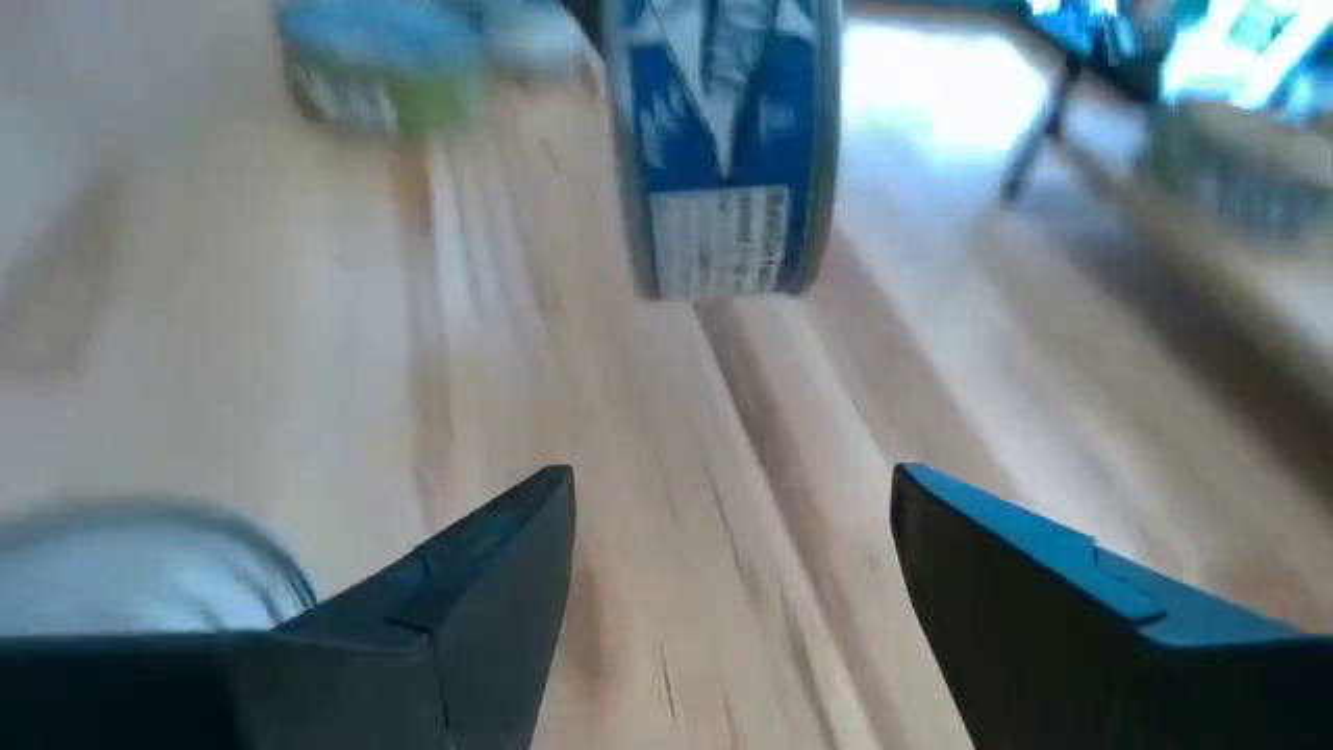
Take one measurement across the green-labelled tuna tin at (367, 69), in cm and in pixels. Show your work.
Real span ~ 7.5 cm
Edge pixels: (286, 69), (480, 69)
Apparent span = 480 - 286 = 194 px
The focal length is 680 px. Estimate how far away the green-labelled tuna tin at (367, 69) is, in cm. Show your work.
Distance from the camera = focal length * real span / apparent span = 680 * 7.5 / 194 = 26.3 cm
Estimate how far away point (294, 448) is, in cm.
18.1
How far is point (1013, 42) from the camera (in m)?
0.568
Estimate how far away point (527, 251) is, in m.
0.255
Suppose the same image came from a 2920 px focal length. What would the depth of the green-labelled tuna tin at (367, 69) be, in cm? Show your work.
Distance from the camera = focal length * real span / apparent span = 2920 * 7.5 / 194 = 112.9 cm
